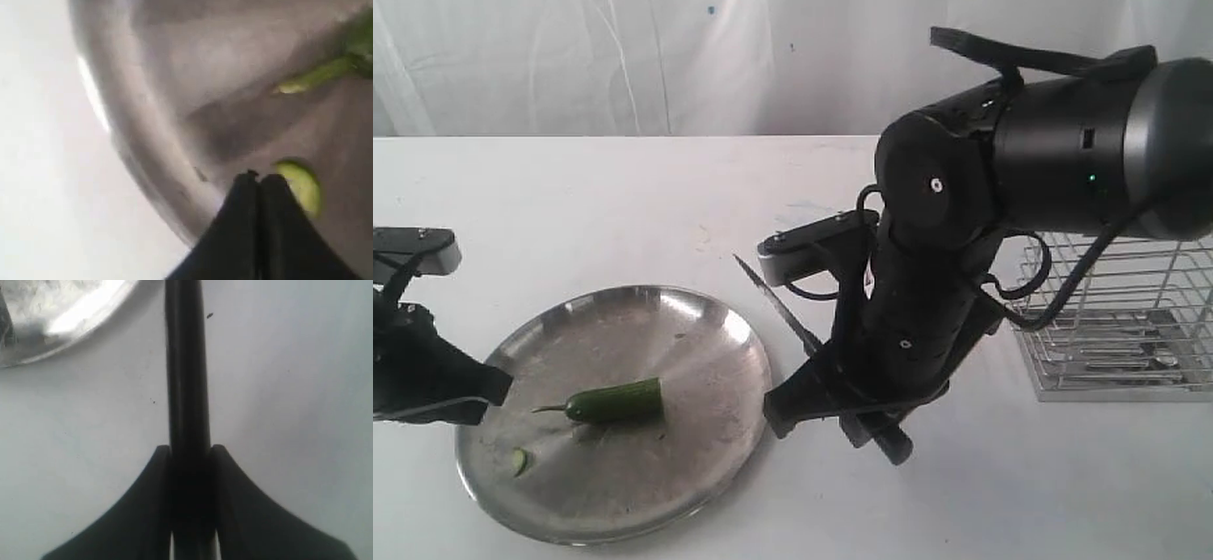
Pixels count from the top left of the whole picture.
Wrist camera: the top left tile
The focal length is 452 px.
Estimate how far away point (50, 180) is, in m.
0.164
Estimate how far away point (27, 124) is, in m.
0.164
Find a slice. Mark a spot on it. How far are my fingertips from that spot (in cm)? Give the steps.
Where the fingertips would meet: at (259, 208), depth ≈ 12.0 cm
Slice: at (302, 186), depth ≈ 17.5 cm
Forward = object depth − fingertip depth = 17.5 − 12.0 = 5.5 cm
Right of the fingertips ≈ 1.7 cm
Down from the fingertips ≈ 0.6 cm
Distance = √(forward² + right² + down²) = √(5.5² + 1.7² + 0.6²) = 5.8 cm
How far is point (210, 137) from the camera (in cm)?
17.2
